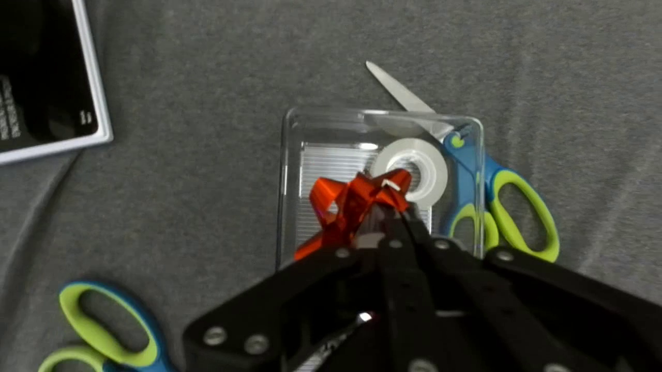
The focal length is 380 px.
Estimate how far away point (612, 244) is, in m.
0.306
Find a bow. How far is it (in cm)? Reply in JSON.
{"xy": [357, 199], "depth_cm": 17.0}
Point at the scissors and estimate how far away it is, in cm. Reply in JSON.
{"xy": [492, 172], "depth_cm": 29.0}
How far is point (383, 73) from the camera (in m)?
0.296
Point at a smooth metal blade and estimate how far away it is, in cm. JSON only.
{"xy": [399, 90], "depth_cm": 29.6}
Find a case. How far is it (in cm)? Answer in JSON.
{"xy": [331, 127], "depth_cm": 28.6}
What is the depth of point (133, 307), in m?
0.256
